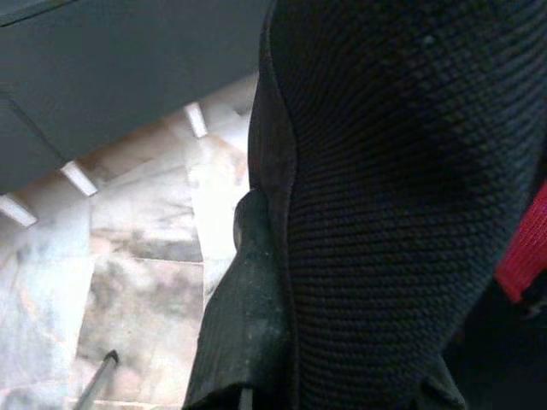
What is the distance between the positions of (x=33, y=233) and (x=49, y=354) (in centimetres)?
36.4

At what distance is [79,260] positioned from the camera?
89.4 centimetres

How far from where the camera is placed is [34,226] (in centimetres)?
96.9

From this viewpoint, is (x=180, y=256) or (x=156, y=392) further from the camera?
(x=180, y=256)

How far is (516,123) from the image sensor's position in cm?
5.7

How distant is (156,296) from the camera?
0.818 m

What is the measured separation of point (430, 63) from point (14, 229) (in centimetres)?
119.9

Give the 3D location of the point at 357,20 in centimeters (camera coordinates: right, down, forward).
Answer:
(1.5, -3.4, 6.2)

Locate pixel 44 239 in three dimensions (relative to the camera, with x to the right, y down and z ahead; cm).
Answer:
(-63.8, 9.2, 94.3)

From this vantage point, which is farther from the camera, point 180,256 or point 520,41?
point 180,256

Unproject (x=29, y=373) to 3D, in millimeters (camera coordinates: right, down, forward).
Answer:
(-540, 369, 750)

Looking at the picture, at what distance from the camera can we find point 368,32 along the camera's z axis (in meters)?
0.061

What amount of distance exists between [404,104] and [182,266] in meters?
0.852

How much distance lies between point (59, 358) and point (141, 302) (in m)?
0.205

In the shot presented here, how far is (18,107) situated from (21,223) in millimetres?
398

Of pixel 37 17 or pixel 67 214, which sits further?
pixel 67 214

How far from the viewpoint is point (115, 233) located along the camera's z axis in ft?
3.052

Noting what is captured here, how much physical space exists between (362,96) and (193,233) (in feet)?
2.883

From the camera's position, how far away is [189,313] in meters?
0.787

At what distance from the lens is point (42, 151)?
758 millimetres

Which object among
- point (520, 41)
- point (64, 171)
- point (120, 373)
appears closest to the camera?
point (520, 41)

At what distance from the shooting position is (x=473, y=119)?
5.7 cm

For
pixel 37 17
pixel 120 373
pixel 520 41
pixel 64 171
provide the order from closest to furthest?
pixel 520 41
pixel 37 17
pixel 120 373
pixel 64 171
